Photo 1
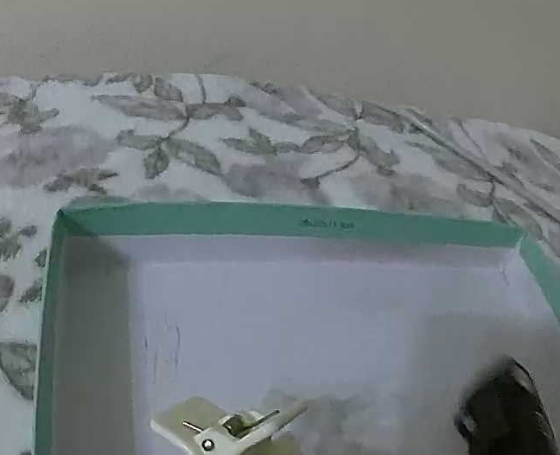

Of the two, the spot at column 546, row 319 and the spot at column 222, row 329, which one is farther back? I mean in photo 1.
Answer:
spot at column 546, row 319
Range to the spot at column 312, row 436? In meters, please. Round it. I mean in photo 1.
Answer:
0.18
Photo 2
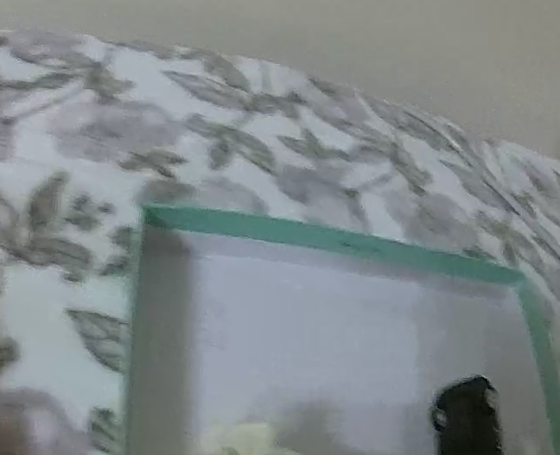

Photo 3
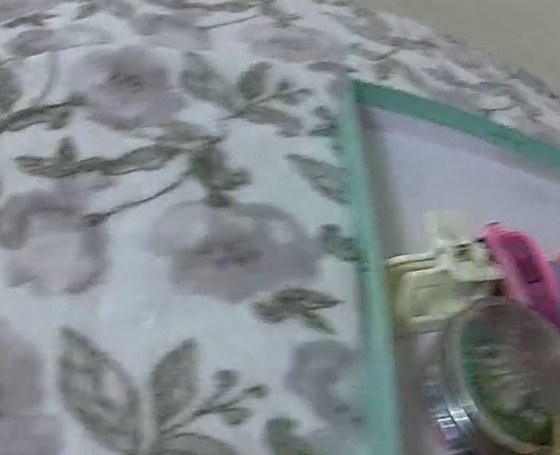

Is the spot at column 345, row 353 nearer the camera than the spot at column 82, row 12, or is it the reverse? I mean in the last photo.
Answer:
spot at column 345, row 353
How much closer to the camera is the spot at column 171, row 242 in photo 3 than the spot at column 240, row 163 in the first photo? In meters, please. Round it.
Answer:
0.06
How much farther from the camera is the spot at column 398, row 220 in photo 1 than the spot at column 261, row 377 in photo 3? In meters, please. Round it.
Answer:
0.04
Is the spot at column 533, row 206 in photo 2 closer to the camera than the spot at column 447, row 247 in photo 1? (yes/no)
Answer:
no
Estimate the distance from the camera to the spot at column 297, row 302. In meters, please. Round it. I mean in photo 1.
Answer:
0.22
